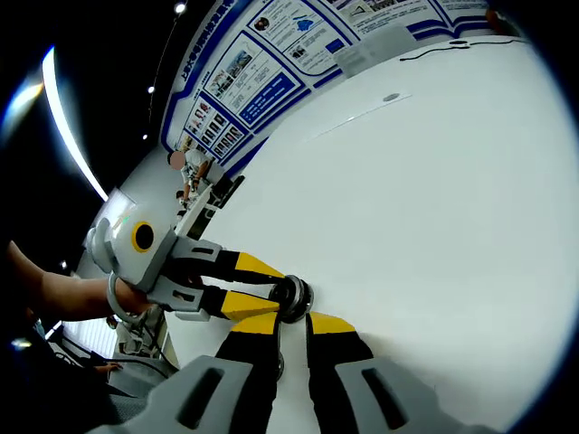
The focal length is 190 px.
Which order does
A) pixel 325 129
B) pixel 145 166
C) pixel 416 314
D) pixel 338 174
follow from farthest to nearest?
pixel 145 166, pixel 325 129, pixel 338 174, pixel 416 314

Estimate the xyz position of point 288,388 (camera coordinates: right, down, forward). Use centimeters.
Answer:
(-0.4, 13.4, 11.3)

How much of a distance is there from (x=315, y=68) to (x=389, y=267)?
2.21 m

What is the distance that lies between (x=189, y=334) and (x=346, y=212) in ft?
1.14

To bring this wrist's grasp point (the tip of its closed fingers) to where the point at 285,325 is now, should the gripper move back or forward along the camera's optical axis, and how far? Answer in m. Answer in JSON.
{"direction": "forward", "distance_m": 0.035}

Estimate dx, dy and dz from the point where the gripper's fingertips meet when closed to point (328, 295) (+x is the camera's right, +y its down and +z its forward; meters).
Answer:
(0.026, -0.001, 0.026)

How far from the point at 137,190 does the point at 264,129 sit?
3.31m

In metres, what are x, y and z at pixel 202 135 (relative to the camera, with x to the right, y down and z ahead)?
(-1.684, -1.636, 2.993)

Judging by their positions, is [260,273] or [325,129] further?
[325,129]

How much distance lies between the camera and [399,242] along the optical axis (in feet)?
0.44

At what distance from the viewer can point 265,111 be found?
2257mm

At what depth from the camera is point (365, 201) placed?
188 millimetres

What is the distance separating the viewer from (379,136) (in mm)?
241

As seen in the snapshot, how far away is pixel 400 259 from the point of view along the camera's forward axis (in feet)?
0.41

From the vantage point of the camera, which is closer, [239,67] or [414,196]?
[414,196]

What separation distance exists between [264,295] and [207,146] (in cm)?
378.6

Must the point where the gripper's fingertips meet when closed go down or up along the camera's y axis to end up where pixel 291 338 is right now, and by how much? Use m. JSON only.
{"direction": "down", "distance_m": 0.039}

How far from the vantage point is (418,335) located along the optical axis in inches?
3.25

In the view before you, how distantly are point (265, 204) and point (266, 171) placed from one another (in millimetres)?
189

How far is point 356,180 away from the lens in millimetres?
219

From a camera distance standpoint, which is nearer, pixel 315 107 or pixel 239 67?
pixel 315 107

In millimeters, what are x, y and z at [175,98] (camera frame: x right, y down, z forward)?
(-2036, -2164, 2302)

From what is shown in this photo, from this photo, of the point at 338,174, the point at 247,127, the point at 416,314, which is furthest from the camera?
the point at 247,127

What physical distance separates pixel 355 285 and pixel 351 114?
15.25 inches

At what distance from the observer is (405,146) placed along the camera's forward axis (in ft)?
0.62

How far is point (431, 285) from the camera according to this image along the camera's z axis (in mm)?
96

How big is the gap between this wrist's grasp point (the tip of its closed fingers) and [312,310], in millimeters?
33
